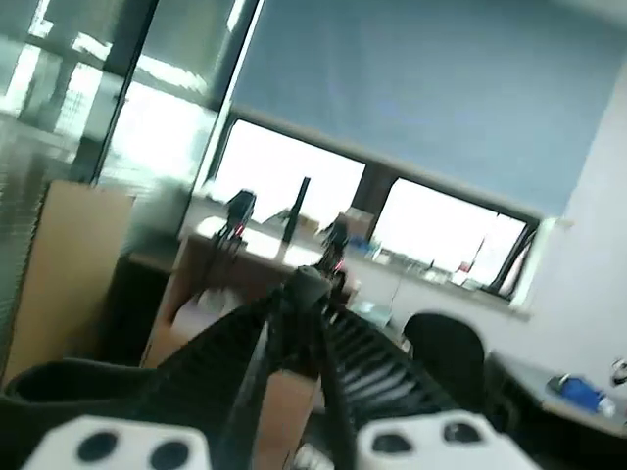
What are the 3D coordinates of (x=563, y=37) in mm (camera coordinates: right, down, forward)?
(1269, -1040, 2327)

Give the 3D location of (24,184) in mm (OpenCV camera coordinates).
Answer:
(-862, -147, 1279)

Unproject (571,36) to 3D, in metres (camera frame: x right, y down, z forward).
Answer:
(1.309, -1.045, 2.325)

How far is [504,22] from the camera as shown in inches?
92.20

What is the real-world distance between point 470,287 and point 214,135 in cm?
172.1

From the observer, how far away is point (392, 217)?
2.642 m

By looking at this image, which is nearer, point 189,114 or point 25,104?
point 25,104

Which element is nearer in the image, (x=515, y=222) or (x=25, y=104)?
(x=25, y=104)

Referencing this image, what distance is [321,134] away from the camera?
248.2 cm

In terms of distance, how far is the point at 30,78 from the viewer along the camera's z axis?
1178mm

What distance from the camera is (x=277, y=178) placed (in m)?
2.679

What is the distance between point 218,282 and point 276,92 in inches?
45.66

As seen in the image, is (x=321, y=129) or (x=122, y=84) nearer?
(x=122, y=84)

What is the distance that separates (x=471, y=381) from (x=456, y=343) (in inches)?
7.66

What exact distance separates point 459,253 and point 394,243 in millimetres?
390

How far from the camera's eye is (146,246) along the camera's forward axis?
2.200m

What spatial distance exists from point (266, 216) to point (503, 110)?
146.0 cm

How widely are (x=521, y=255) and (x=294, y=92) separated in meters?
1.617

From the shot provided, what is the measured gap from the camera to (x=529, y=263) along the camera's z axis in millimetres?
2513

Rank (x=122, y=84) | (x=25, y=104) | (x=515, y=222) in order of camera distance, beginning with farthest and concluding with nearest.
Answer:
(x=515, y=222), (x=122, y=84), (x=25, y=104)

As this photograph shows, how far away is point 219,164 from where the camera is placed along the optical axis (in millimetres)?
2696

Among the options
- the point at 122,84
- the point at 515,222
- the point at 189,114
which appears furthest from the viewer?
the point at 515,222

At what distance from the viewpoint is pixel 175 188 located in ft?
7.486
